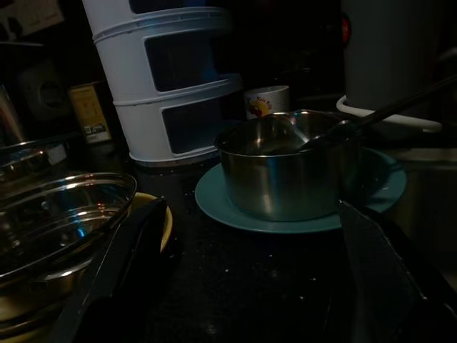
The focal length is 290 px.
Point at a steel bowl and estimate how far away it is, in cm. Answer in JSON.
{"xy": [278, 184], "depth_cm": 24.8}
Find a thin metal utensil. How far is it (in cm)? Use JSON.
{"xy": [346, 128], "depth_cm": 25.0}
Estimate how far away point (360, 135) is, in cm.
24.8
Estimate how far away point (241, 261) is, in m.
0.237
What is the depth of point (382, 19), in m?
0.360
